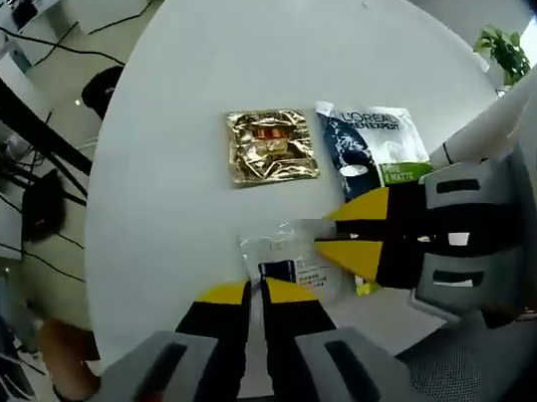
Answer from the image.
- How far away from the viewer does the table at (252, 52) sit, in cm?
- 19.4 centimeters
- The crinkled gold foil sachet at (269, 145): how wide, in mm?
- 63 millimeters
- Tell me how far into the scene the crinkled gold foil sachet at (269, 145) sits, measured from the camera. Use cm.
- 15.3 centimeters
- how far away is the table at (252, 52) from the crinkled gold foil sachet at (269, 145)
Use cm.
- 12.1 centimeters
